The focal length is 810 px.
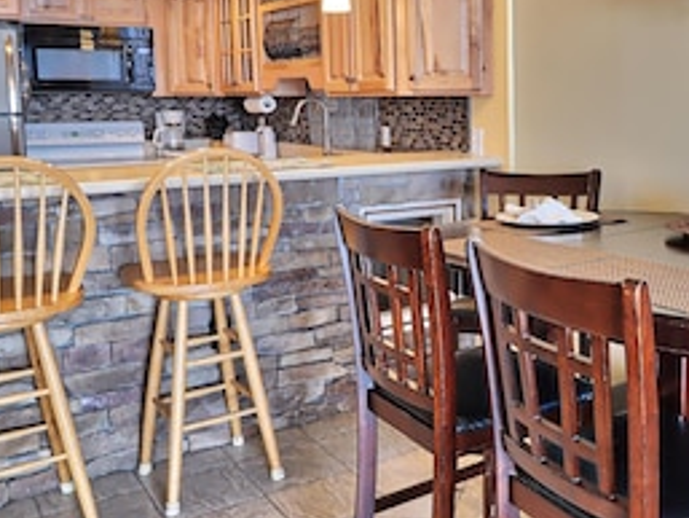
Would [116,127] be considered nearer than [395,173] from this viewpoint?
No

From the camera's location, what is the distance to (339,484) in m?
2.83

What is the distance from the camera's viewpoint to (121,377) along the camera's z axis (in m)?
3.04

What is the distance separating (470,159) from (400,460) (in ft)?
4.23

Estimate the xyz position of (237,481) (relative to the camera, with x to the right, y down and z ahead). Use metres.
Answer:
(-0.32, 0.72, 2.90)

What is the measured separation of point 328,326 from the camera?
132 inches

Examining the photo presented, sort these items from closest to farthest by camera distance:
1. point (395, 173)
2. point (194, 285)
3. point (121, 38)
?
point (194, 285), point (395, 173), point (121, 38)

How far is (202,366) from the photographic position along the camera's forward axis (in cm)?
304

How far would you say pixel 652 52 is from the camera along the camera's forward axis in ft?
8.66

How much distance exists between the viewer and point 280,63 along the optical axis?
15.6ft

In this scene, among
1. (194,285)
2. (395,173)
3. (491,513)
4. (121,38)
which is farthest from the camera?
(121,38)

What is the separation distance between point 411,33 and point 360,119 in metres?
1.20

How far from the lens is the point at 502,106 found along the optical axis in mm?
3459

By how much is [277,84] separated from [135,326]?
2.27m

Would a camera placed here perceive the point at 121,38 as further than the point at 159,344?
Yes

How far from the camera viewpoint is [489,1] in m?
3.44

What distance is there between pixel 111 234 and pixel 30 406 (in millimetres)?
597

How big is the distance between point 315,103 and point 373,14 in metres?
1.49

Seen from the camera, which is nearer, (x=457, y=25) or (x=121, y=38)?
(x=457, y=25)

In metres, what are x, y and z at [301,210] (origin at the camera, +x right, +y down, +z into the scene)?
(-0.14, -0.19, 3.24)

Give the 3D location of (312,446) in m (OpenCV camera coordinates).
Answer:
(-0.09, 0.68, 3.14)

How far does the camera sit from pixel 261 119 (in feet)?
19.9

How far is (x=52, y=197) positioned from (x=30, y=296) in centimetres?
48
